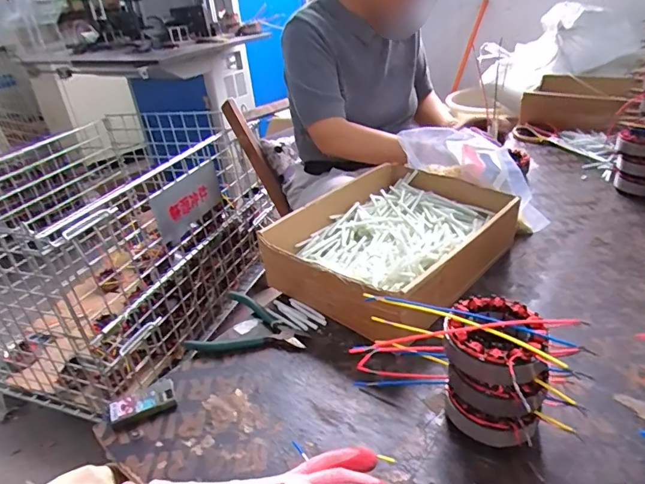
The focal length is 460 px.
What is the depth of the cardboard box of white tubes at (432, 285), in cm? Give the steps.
Edge pixels: (305, 304), (508, 194)
Actual size parallel to the image plane ≈ 33.9 cm
Apparent size = √((508 − 305)² + (304 − 194)²) = 231 px
Distance from the camera = focal length × actual size / apparent size = 460 × 33.9 / 231 = 67.5 cm
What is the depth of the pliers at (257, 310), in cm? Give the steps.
Edge pixels: (182, 345), (295, 329)
Actual size parallel to the image plane ≈ 15.2 cm
Apparent size = √((295 − 182)² + (345 − 329)²) = 114 px
Distance from the camera = focal length × actual size / apparent size = 460 × 15.2 / 114 = 61.3 cm
